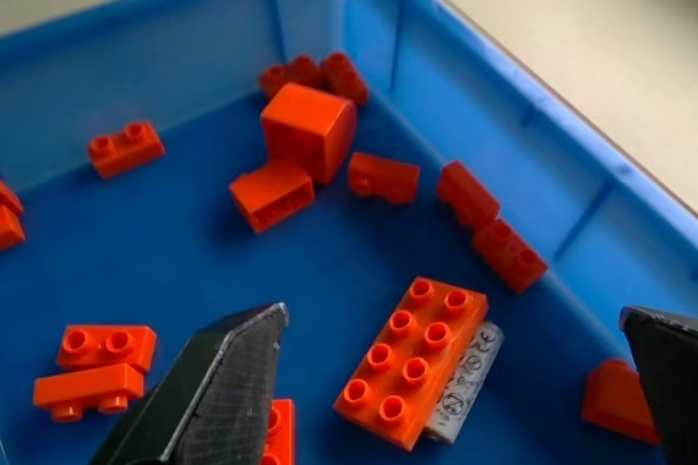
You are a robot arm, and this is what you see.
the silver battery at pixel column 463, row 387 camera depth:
16.5 cm
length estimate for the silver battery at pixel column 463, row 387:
4.7 cm
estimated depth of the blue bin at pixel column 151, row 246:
19.7 cm
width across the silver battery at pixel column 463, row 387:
1.0 cm
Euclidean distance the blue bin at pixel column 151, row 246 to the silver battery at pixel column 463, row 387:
13.5 cm
